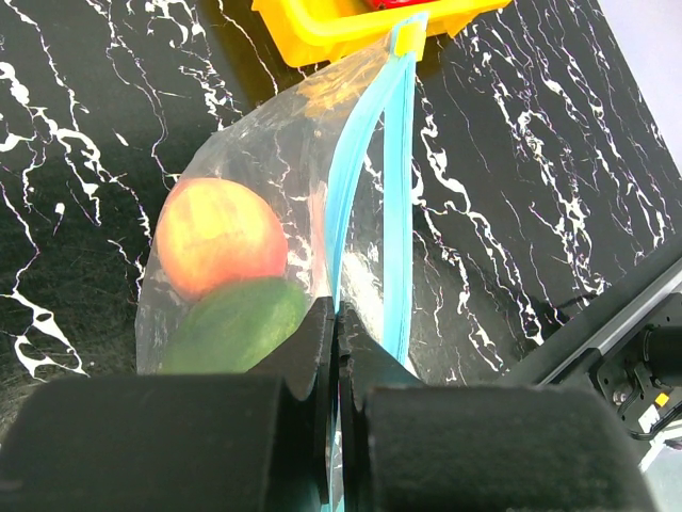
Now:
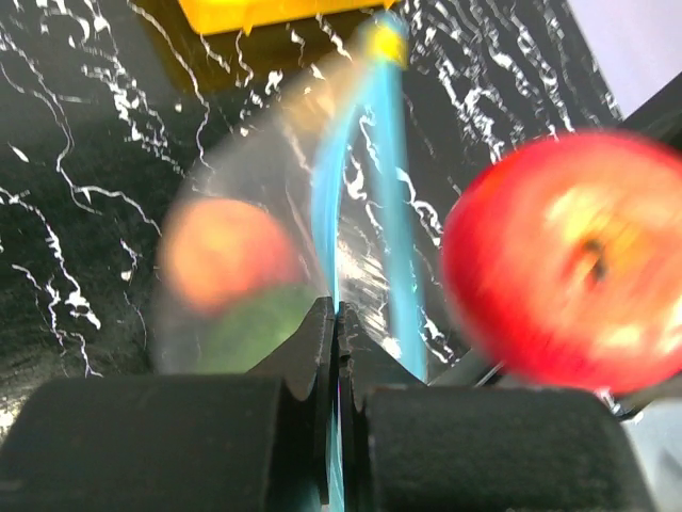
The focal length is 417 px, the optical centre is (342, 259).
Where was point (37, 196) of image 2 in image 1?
[133, 178]
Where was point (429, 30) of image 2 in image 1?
[486, 54]
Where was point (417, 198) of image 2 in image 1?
[472, 210]
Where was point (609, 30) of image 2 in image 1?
[654, 64]
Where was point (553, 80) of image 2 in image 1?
[600, 107]
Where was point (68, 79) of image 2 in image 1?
[167, 75]
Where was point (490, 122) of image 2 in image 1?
[541, 142]
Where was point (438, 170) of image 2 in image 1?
[492, 184]
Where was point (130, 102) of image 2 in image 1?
[218, 100]
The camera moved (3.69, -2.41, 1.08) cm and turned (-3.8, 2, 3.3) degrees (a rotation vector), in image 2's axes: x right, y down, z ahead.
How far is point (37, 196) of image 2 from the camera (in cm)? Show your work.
Match in image 1: (133, 178)
Lens distortion: small
Corrected for the turn = (133, 178) rotated by (3.8, -2, -3.3) degrees = (106, 160)
Shift in x = 106 − 37 = 69 px
Pixels from centre = 106 − 342 = -236 px
Depth = (focal length × move right − pixels from centre × move ahead) ÷ shift = (417 × 3.69 − (-236) × 1.08) ÷ 69 = (1538.73 − (-254.88)) ÷ 69 = 1793.61 ÷ 69 = 26.0 cm
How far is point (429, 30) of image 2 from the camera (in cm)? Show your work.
Match in image 1: (486, 54)
Lens distortion: small
Corrected for the turn = (486, 54) rotated by (3.8, -2, -3.3) degrees = (462, 13)
Shift in x = 462 − 429 = 33 px
Pixels from centre = 462 − 342 = 120 px
Depth = (focal length × move right − pixels from centre × move ahead) ÷ shift = (417 × 3.69 − 120 × 1.08) ÷ 33 = (1538.73 − 129.6) ÷ 33 = 1409.13 ÷ 33 = 42.7 cm
